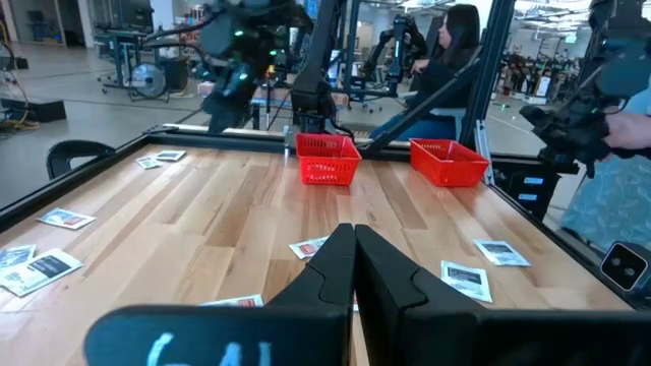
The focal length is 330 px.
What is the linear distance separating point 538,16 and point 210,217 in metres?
4.050

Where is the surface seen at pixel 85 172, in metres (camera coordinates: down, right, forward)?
(-0.025, -0.413, 0.558)

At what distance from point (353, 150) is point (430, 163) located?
0.160 metres

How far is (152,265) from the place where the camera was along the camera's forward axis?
1.201ft

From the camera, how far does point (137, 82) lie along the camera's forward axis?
13.136 ft

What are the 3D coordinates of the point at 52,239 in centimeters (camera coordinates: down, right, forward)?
(6.4, -33.4, 39.5)

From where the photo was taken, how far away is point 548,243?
0.471 metres

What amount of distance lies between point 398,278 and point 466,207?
54.8 centimetres

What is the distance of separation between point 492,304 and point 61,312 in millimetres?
422

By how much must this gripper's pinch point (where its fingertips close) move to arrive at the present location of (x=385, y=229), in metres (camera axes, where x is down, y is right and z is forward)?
(0.043, 0.074, 0.372)

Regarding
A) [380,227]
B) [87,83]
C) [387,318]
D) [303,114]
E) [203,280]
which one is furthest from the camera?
[87,83]

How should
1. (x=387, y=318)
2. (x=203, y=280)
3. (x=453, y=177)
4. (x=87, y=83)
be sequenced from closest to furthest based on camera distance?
1. (x=387, y=318)
2. (x=203, y=280)
3. (x=453, y=177)
4. (x=87, y=83)

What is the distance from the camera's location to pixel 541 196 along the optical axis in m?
0.798

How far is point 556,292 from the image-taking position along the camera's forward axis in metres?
0.373

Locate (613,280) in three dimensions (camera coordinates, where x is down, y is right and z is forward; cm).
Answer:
(11.0, 33.8, 38.4)

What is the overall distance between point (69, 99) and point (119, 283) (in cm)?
446.8

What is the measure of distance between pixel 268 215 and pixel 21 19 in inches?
219.98

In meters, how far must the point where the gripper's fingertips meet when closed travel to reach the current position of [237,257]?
0.312

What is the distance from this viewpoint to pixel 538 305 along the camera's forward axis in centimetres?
35.1

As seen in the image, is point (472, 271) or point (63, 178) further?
point (63, 178)

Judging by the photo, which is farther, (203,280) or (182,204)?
(182,204)

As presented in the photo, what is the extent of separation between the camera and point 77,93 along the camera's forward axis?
12.576 feet

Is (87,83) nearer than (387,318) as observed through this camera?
No

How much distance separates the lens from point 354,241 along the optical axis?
0.090m

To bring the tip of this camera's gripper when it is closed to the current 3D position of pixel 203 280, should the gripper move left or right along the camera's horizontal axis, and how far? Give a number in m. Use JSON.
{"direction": "left", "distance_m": 0.142}

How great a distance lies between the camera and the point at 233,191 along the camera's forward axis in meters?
0.558

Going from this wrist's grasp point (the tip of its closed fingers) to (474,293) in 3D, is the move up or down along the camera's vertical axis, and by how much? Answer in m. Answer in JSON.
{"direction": "down", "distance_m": 0.099}
